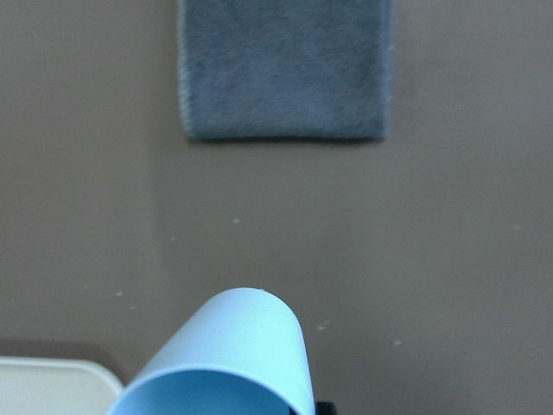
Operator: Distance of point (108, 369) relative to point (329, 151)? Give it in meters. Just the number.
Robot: 0.210
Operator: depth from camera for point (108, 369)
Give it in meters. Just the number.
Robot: 0.274
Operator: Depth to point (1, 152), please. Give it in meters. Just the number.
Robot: 0.279
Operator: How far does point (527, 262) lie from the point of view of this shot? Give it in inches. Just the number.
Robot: 9.1
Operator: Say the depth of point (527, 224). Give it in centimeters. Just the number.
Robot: 22.9
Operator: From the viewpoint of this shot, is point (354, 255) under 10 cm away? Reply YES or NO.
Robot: NO
